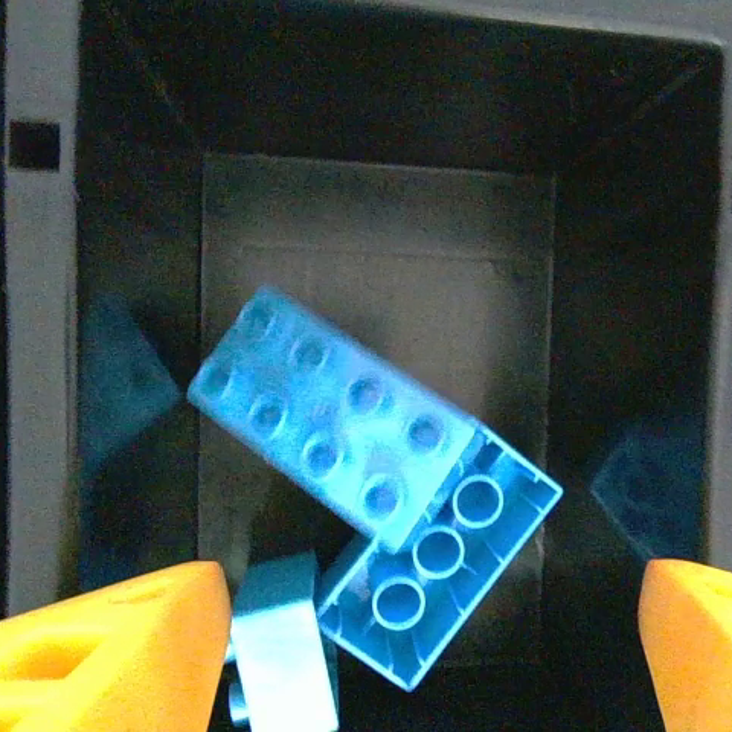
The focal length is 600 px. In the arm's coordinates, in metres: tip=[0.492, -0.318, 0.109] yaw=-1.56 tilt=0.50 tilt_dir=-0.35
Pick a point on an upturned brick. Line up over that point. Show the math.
Upturned brick: at (441, 572)
Spot straight below the gripper: (397, 527)
Error right in the picture: about 0.013 m
Error up in the picture: about -0.015 m
Picture right, in the arm's axes = (cos(yaw), sin(yaw)) = (cos(-1.56), sin(-1.56)) = (0.011, -1.000)
Picture up, in the arm's axes = (-sin(yaw), cos(yaw)) = (1.000, 0.011)
Move = error right * picture right + error up * picture up = 0.013 * (0.011, -1.000) + (-0.015) * (1.000, 0.011) = (-0.015, -0.013) m
New position = tip + move = (0.492, -0.318) + (-0.015, -0.013) = (0.477, -0.331) m
Length of the move = sqrt((-0.015)^2 + (-0.013)^2) = 0.01985 m
Already lined up (within 0.02 m)? 0.01985 < 0.02, so yes
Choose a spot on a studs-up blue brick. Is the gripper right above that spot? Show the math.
Studs-up blue brick: at (331, 415)
Spot straight below the gripper: (397, 527)
Error right in the picture: about -0.014 m
Error up in the picture: about 0.024 m
Picture right, in the arm's axes = (cos(yaw), sin(yaw)) = (cos(-1.56), sin(-1.56)) = (0.011, -1.000)
Picture up, in the arm's axes = (-sin(yaw), cos(yaw)) = (1.000, 0.011)
Move = error right * picture right + error up * picture up = -0.014 * (0.011, -1.000) + 0.024 * (1.000, 0.011) = (0.024, 0.014) m
New position = tip + move = (0.492, -0.318) + (0.024, 0.014) = (0.516, -0.304) m
Length of the move = sqrt(0.024^2 + 0.014^2) = 0.028 m
Lined up (within 0.02 m)? 0.028 >= 0.02, so no
